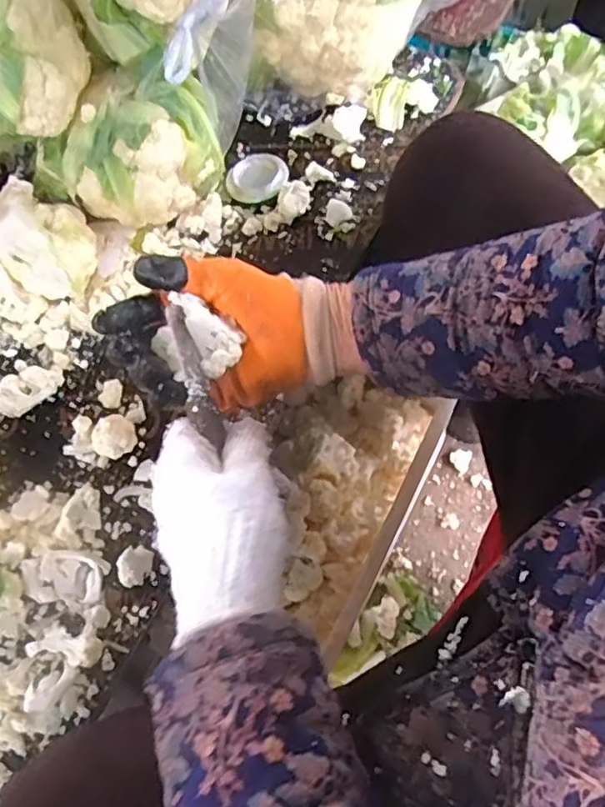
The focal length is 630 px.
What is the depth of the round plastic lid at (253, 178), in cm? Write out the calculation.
Opposite edges: (225, 178), (288, 178)
True size: about 6.4 cm
Size in the image = 288 - 225 = 63 px
Depth = focal length * true size / size in the image = 630 * 6.4 / 63 = 64.0 cm
